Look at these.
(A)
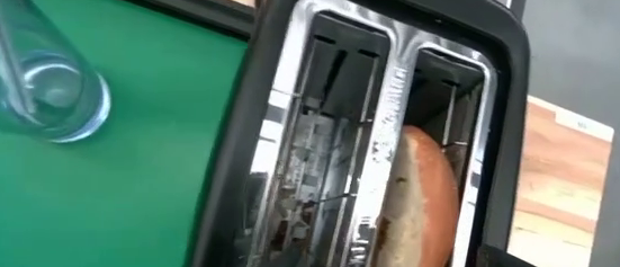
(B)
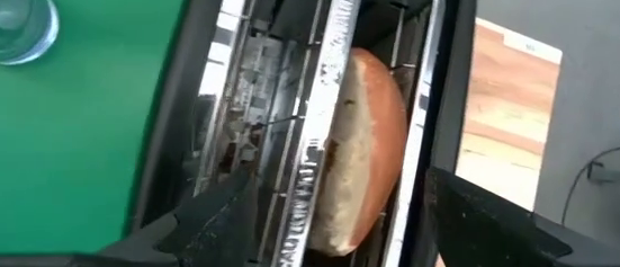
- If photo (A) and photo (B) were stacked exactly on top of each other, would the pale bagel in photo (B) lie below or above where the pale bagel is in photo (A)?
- above
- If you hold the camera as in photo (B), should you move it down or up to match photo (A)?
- up
